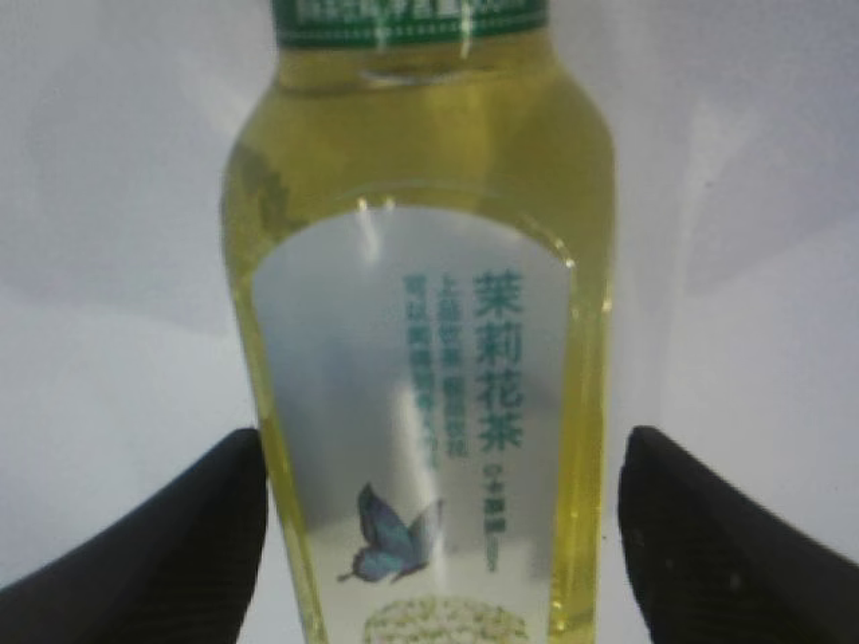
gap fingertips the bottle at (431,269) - 5.2 cm.
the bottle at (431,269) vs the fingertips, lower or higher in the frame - Higher.
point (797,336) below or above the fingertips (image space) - Above.
